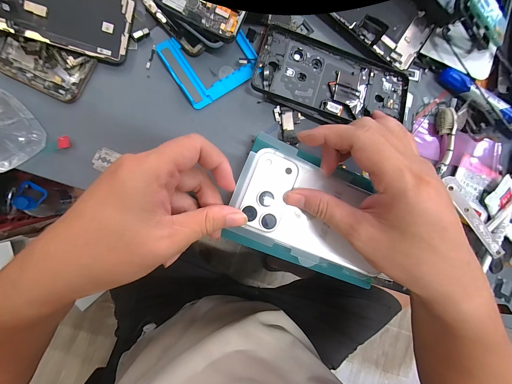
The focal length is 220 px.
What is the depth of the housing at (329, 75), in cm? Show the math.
Edges: (257, 59), (407, 114)
Physical size across the view: about 16.8 cm
Size in the image = sqrt((407 - 257)^2 + (114 - 59)^2) = 160 px
Distance from the camera = focal length * physical size / size in the image = 220 * 16.8 / 160 = 23.1 cm
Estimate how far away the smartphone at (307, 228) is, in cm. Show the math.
Edges: (238, 200), (376, 275)
Physical size across the view: about 15.0 cm
Size in the image = sqrt((376 - 238)^2 + (275 - 200)^2) = 157 px
Distance from the camera = focal length * physical size / size in the image = 220 * 15.0 / 157 = 21.0 cm
